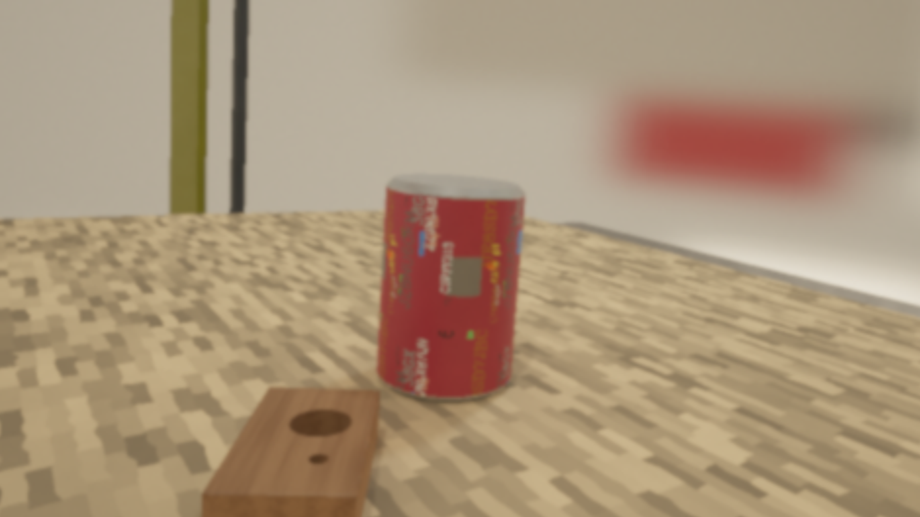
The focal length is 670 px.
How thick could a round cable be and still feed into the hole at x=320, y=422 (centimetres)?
2.4 cm.
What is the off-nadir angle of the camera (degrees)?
78 deg.
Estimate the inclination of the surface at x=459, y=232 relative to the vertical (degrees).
0 deg.
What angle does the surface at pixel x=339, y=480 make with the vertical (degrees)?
90 deg.
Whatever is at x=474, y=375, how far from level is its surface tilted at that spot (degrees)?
90 deg.
